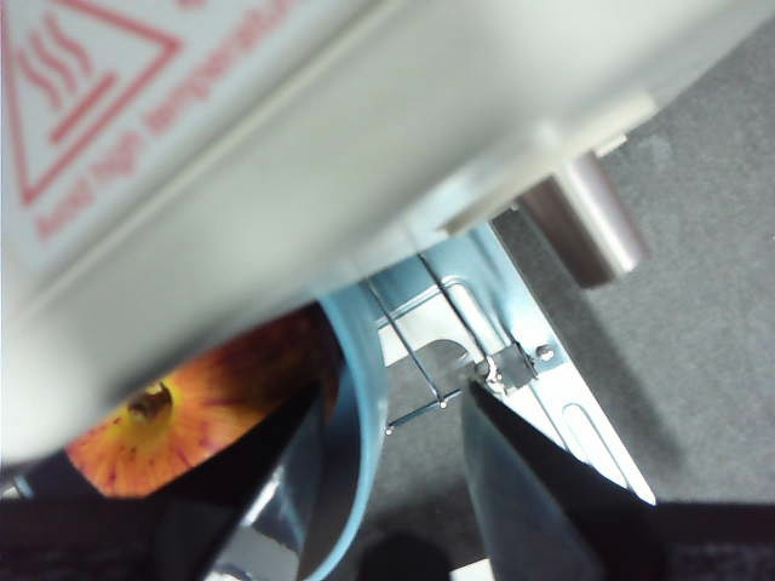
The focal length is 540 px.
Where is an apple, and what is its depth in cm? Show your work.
Location: (182, 418)
Opposite edges: (86, 480), (320, 333)
Apparent size = sqrt((320 - 86)^2 + (480 - 333)^2) = 276 px
True size: about 6.9 cm
Depth = focal length * true size / apparent size = 540 * 6.9 / 276 = 13.5 cm
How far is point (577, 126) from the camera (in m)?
0.052
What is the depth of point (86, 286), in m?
0.051
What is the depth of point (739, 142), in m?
0.206
